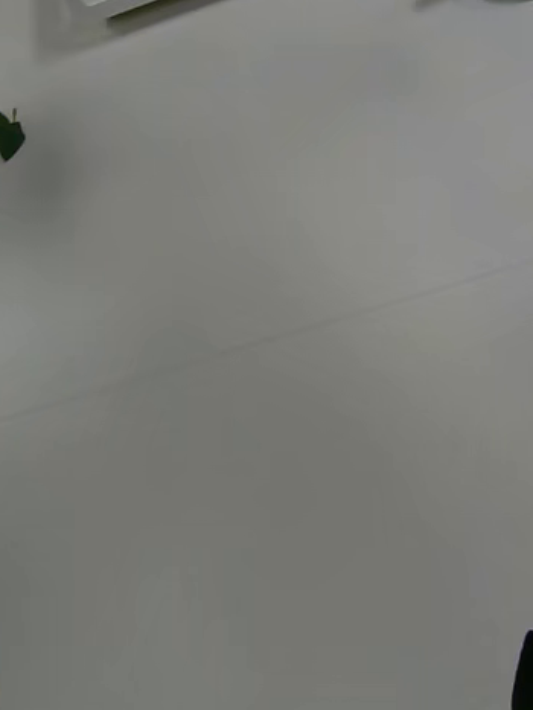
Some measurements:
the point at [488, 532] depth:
37.7 cm
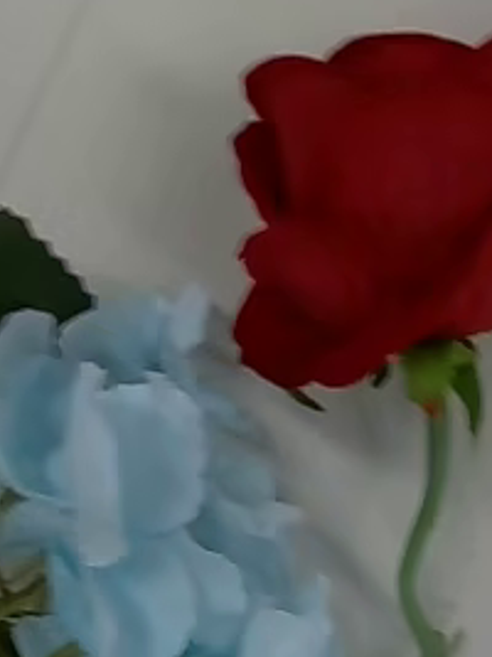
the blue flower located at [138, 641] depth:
17.6 cm
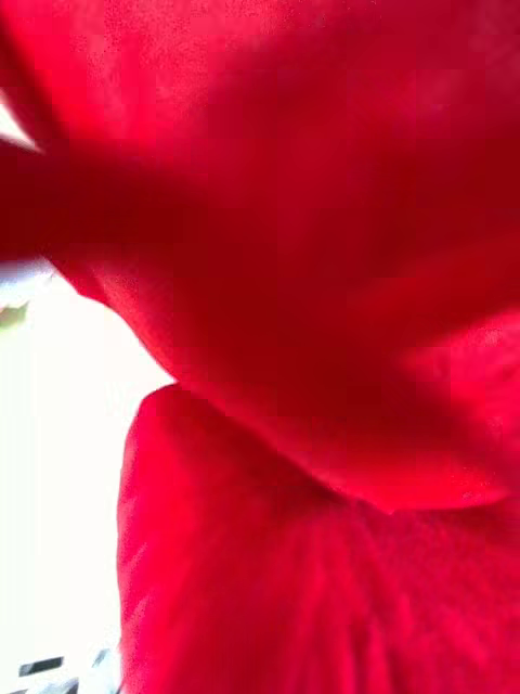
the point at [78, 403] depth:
36.7 cm
